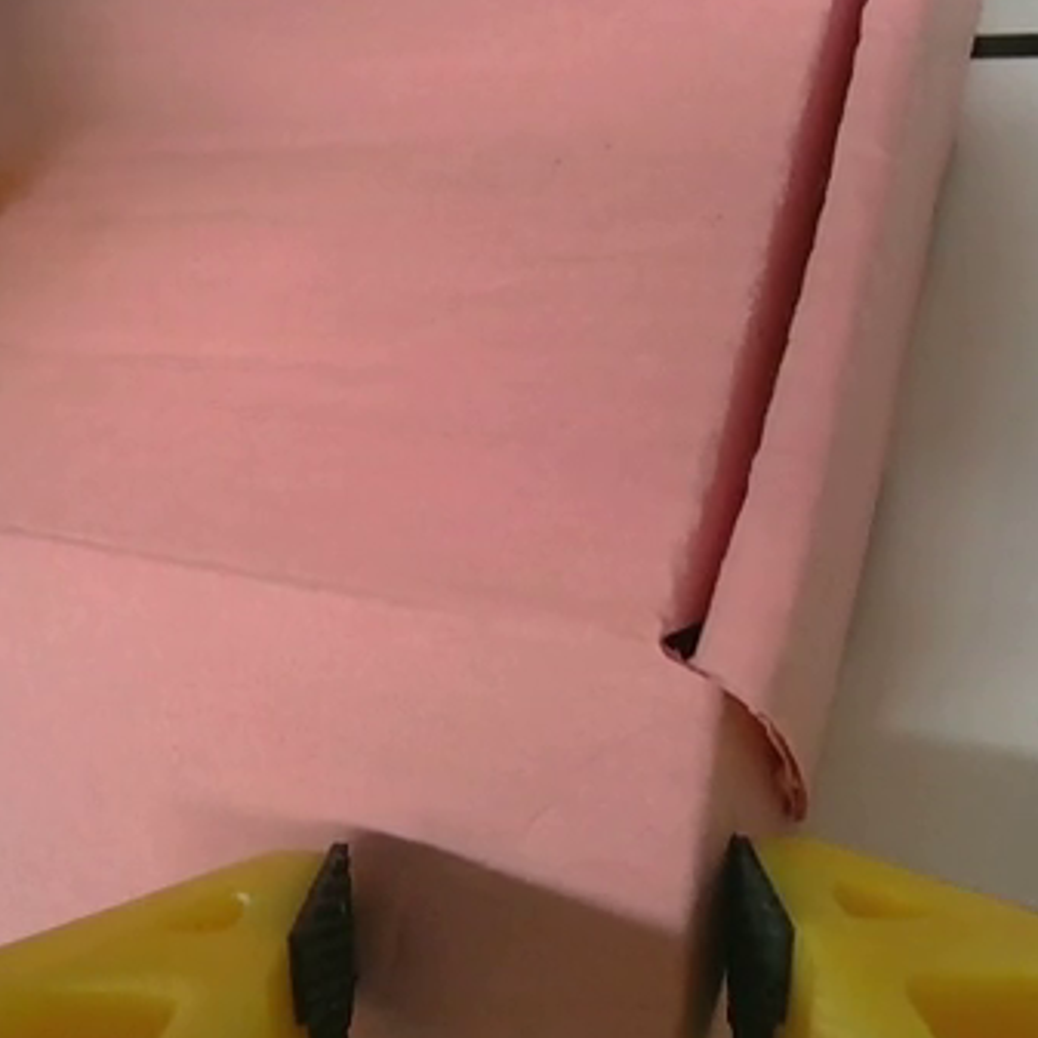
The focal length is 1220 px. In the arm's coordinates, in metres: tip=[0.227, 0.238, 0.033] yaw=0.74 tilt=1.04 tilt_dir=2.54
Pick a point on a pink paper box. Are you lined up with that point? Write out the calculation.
Pink paper box: at (374, 448)
Where the gripper would land if lowered straight down: (540, 911)
Offset right in the image ≈ -0.009 m
Offset up in the image ≈ 0.036 m
Image right, in the arm's axes = (cos(yaw), sin(yaw)) = (cos(0.74), sin(0.74)) = (0.738, 0.674)
Image up, in the arm's axes = (-sin(yaw), cos(yaw)) = (-0.674, 0.738)
Move = offset right × image right + offset up × image up = -0.009 × (0.738, 0.674) + 0.036 × (-0.674, 0.738) = (-0.031, 0.021) m
Target = tip + move = (0.227, 0.238) + (-0.031, 0.021) = (0.196, 0.259) m
Distance to move = √((-0.031)² + 0.021²) = 0.037 m
Lined up (within 0.02 m)? 0.037 ≥ 0.02, so no
